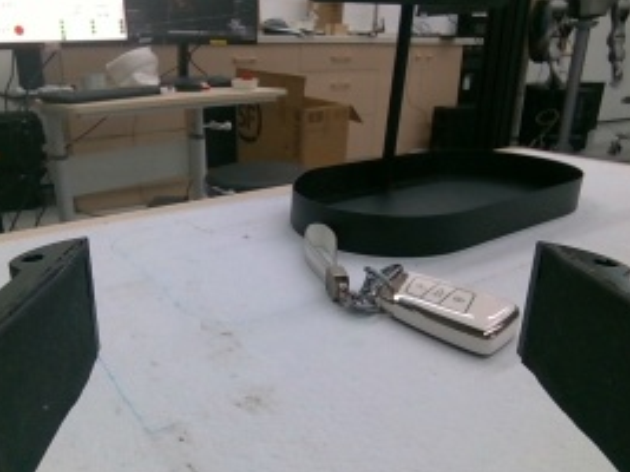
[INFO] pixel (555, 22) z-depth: 330 centimeters.
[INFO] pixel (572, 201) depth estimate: 47 centimeters.
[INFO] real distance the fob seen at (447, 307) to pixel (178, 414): 14 centimeters.
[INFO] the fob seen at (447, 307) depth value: 26 centimeters.
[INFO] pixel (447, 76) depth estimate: 338 centimeters.
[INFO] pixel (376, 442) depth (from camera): 19 centimeters.
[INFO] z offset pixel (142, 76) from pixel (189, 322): 143 centimeters.
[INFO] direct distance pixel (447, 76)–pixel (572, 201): 314 centimeters.
